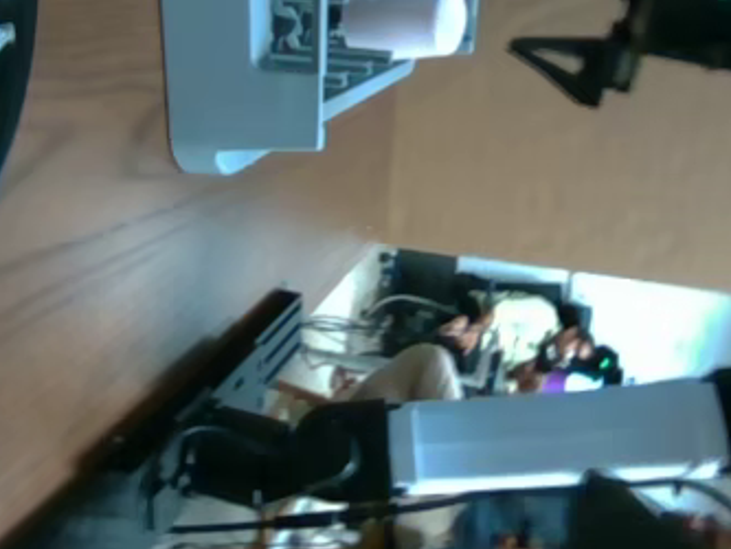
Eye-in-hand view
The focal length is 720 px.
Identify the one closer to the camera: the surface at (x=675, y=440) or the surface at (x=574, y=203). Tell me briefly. It looks like the surface at (x=675, y=440) is nearer.
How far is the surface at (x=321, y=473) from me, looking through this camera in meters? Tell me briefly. Roughly 0.458 metres from the viewpoint.
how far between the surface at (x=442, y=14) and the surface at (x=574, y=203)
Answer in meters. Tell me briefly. That's roughly 0.428 metres.
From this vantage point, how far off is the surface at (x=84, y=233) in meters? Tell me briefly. About 0.387 metres from the camera.
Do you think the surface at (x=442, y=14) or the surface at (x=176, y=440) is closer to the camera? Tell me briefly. That's the surface at (x=176, y=440).
